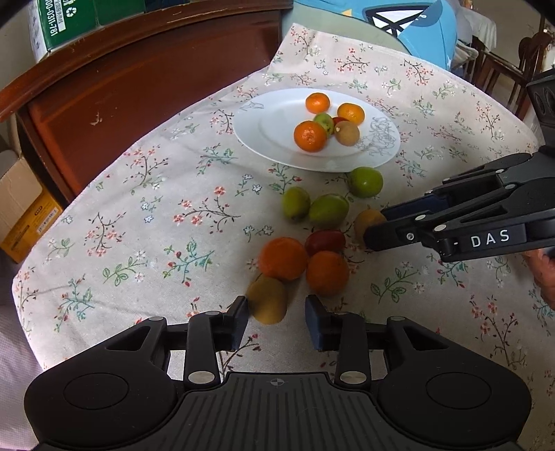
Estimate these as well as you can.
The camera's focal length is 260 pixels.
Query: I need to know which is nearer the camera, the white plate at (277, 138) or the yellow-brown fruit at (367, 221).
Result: the yellow-brown fruit
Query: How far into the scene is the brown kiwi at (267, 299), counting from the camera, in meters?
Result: 0.148 meters
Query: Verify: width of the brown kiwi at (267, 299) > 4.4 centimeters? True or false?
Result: false
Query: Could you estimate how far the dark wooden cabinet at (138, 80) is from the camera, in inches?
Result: 8.9 inches
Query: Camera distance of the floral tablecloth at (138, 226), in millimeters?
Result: 213 millimeters
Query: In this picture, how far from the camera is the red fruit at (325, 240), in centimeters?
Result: 18.3 centimeters
